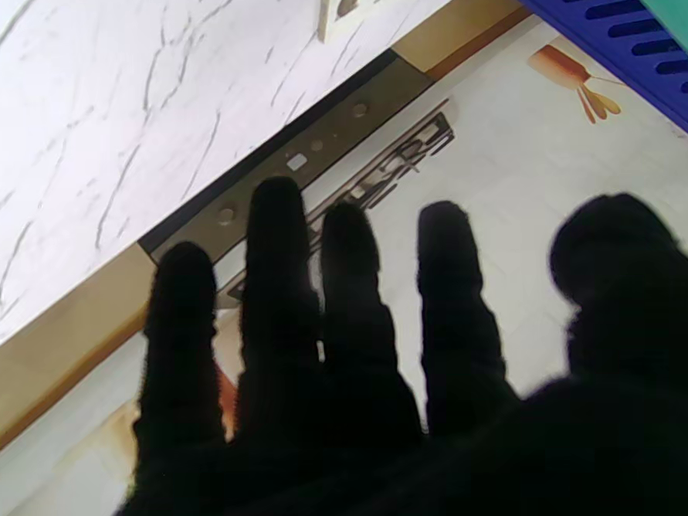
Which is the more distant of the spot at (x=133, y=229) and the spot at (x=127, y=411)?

the spot at (x=127, y=411)

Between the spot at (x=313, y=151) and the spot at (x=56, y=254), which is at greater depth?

the spot at (x=313, y=151)

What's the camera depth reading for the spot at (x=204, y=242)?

0.579 m

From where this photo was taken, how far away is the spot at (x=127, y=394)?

0.507 m

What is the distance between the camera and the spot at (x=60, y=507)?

0.454 m

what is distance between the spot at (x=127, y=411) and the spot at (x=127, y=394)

0.020 m

